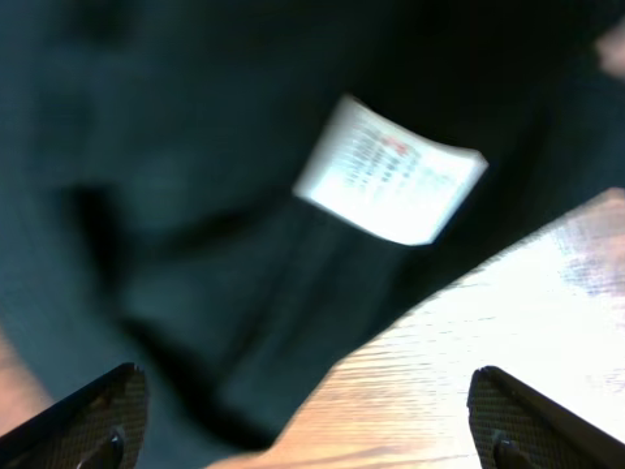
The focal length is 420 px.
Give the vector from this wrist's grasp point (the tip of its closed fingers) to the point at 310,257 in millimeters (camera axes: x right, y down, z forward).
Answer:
(0, -25, 83)

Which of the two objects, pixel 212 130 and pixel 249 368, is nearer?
pixel 212 130

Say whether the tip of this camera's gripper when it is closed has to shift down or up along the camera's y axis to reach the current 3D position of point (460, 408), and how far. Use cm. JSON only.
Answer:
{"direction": "down", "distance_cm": 4.6}

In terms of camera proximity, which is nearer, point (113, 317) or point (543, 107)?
point (543, 107)

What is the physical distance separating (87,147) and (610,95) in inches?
7.59

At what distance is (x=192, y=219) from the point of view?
185 mm

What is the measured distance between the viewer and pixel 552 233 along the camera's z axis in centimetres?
14.6

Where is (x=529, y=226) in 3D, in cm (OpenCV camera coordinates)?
(7.5, -0.3, 14.7)

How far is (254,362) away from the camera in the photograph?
0.707 ft

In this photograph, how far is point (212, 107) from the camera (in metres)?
0.157

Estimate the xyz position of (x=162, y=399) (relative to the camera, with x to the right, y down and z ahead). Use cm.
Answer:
(-9.1, 9.9, 25.2)

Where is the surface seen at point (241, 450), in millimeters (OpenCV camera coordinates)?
(-43, 131, 255)

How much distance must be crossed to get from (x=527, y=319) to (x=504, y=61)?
0.097 metres

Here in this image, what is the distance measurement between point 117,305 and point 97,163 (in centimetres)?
8.1

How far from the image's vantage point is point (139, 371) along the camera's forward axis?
0.091 metres

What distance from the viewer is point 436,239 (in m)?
0.159

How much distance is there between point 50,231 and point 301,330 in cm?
13.8

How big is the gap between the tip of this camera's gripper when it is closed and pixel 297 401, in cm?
13.7

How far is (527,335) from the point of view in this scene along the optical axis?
0.168m

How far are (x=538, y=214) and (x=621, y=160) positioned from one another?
0.028m

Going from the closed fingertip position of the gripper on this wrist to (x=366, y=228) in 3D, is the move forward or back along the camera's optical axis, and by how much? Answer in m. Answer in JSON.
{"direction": "forward", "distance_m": 0.070}

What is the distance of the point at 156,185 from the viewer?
179 mm

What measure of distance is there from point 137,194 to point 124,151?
1.9cm

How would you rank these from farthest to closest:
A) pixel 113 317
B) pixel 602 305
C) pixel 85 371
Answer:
pixel 85 371
pixel 113 317
pixel 602 305

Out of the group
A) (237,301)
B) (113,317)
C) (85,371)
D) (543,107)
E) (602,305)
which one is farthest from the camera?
(85,371)

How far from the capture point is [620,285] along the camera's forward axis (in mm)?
149

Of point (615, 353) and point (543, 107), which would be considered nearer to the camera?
point (543, 107)
